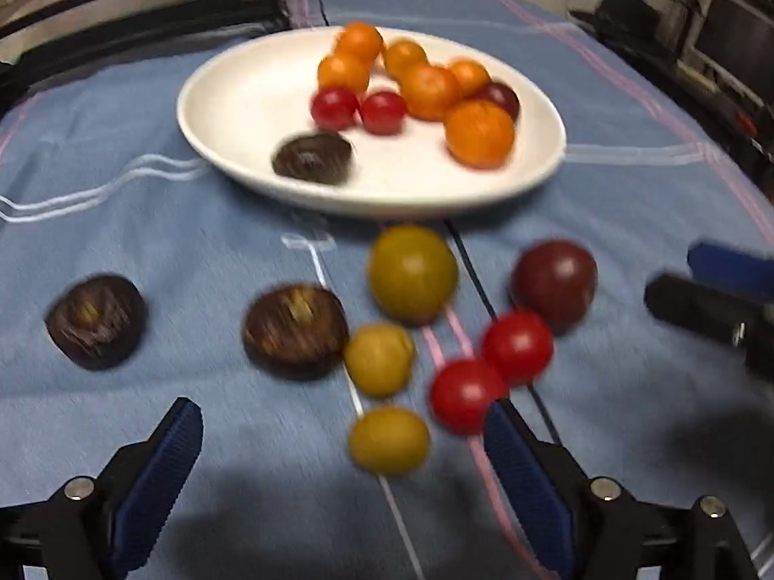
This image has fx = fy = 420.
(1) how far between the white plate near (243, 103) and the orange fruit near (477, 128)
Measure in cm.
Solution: 16.5 centimeters
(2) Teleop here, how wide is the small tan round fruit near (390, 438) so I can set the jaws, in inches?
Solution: 1.1 inches
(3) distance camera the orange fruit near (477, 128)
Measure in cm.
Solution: 21.8 centimeters
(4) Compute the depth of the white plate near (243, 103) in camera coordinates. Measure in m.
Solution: 0.275 meters
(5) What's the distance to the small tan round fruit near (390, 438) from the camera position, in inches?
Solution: 5.1 inches
